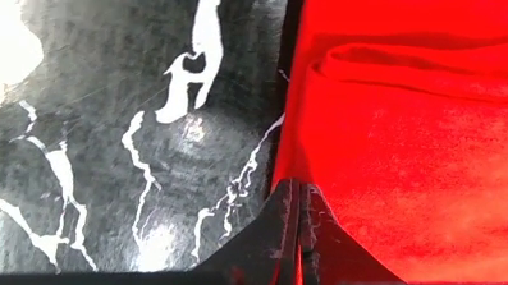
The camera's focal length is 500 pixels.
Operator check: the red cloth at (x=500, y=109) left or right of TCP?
right
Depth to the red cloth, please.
159 millimeters
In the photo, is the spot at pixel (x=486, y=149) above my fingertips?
yes
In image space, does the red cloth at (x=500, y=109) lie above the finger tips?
yes
